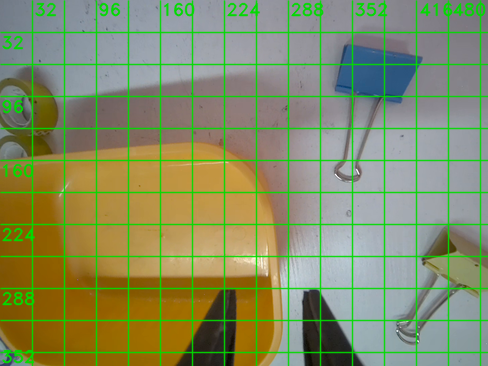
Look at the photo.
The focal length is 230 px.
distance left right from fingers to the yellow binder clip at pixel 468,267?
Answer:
14.8 centimetres to the right.
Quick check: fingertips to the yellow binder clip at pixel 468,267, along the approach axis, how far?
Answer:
Roughly 6.6 centimetres.
